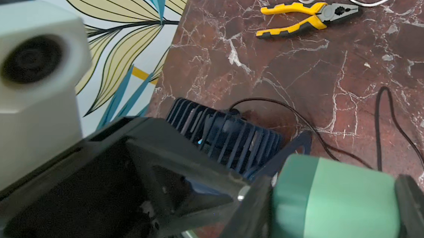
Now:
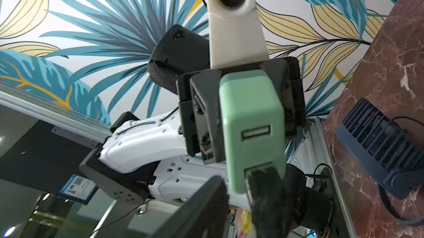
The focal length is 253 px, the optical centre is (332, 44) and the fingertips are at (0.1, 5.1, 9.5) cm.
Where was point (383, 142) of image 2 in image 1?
[224, 145]
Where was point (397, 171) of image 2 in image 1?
[251, 171]
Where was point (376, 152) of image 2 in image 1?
[219, 160]
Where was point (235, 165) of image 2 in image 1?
out of view
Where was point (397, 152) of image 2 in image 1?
[245, 148]
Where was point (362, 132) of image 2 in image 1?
[192, 140]
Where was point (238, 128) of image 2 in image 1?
out of view
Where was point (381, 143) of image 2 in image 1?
[221, 146]
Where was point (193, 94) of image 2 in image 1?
out of view
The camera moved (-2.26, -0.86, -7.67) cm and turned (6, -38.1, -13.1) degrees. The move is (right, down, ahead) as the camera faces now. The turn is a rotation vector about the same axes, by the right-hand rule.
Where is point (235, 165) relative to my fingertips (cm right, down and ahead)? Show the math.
Match in image 1: out of view, so can't triangulate
Estimated depth ~ 11.1 cm
Right of the camera ~ -4.3 cm
Down from the camera ~ 5.0 cm
From the fingertips = (right, down, depth) - fingertips = (-4.3, 5.0, 11.1) - (0.1, 5.1, 9.5) = (-4.4, -0.1, 1.6) cm
Would closing now pinch that exact spot? maybe
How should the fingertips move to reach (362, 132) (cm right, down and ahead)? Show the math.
Match in image 1: (192, 140)
Lens distortion: small, but non-square pixels can throw off triangulation
Estimated depth ~ 33.3 cm
Right of the camera ~ 3.9 cm
Down from the camera ~ 10.8 cm
From the fingertips = (right, down, depth) - fingertips = (3.9, 10.8, 33.3) - (0.1, 5.1, 9.5) = (3.8, 5.7, 23.8) cm
Would closing now pinch that exact spot? no
